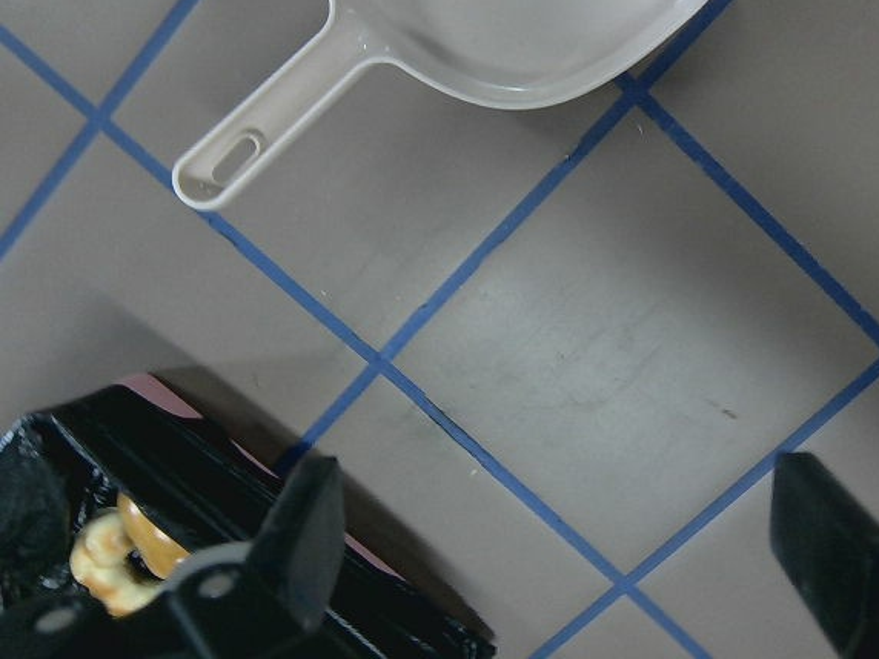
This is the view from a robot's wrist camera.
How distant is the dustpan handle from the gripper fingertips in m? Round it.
0.29
